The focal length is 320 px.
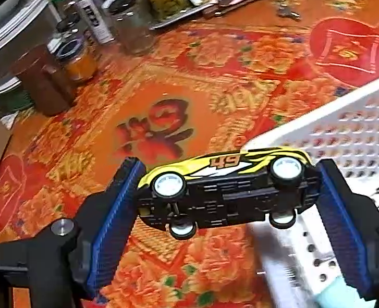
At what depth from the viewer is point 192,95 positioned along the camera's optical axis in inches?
22.32

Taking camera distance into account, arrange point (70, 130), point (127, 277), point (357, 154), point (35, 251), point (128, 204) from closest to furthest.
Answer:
point (35, 251) < point (128, 204) < point (357, 154) < point (127, 277) < point (70, 130)

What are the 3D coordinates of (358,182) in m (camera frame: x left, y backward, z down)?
(-0.186, -0.323, 0.040)

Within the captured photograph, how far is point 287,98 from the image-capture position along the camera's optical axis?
0.479 meters

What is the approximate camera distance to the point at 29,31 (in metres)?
0.712

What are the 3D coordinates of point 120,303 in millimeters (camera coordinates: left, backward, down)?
(93, -382, 199)

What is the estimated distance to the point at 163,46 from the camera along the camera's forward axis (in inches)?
28.14

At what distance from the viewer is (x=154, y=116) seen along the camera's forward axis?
573 millimetres

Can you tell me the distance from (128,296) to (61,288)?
0.361m

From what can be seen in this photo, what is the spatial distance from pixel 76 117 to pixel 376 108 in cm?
59.3

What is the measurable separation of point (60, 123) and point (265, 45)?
0.473m

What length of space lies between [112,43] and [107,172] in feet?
1.451

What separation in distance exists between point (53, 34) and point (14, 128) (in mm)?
268

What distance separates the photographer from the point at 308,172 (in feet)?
0.358

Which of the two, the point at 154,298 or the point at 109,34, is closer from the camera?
the point at 154,298

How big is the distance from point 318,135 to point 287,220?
162mm

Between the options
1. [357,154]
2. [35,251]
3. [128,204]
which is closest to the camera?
[35,251]

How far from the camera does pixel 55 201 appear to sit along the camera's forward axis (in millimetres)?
537

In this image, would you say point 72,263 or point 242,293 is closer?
point 72,263

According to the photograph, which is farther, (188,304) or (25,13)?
(25,13)

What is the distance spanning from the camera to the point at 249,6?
0.688 meters

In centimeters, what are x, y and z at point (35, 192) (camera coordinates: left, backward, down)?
(30.1, -57.5, 8.8)

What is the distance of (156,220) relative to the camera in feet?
0.397
